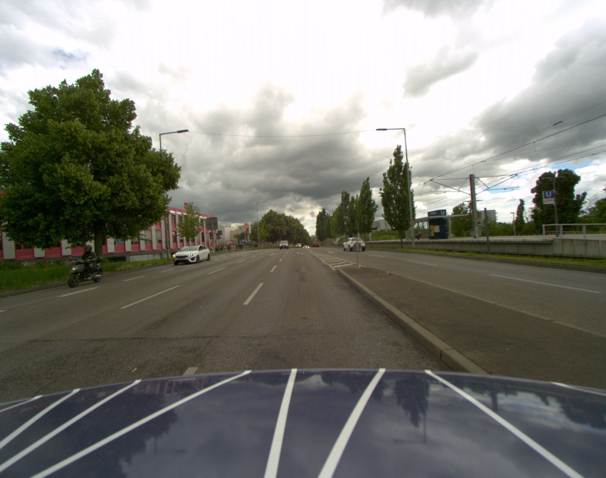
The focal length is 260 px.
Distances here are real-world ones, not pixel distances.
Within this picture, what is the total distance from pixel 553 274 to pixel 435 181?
18.1 m

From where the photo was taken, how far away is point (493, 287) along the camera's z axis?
8.01 m

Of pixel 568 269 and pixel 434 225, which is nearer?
pixel 568 269

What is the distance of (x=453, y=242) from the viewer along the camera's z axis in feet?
85.6

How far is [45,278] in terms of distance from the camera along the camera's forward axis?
10623 millimetres

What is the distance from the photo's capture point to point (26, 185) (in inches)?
515

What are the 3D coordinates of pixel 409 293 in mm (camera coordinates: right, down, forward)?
(2738, 1409, 6828)

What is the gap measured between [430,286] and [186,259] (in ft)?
52.6

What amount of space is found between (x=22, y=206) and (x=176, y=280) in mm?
8834

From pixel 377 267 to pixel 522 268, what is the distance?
5.95 m

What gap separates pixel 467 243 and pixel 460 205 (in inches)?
1009

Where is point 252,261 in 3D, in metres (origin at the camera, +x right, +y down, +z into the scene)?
(-3.86, 1.74, 19.74)

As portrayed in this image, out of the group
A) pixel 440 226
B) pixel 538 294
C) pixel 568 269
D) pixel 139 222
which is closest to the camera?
pixel 538 294

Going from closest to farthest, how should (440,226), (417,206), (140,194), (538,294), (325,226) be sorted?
(538,294) < (140,194) < (417,206) < (440,226) < (325,226)

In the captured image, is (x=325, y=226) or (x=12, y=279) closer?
(x=12, y=279)

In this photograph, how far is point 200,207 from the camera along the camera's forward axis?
5492cm

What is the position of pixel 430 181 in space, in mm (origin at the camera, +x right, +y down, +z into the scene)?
(12790, -5797, 26543)

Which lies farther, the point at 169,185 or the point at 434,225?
the point at 434,225

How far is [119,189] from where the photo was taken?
13.8 m

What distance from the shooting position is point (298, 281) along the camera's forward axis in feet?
33.1

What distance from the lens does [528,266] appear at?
1162cm

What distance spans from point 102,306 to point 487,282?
11696 mm

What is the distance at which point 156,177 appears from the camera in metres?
17.2
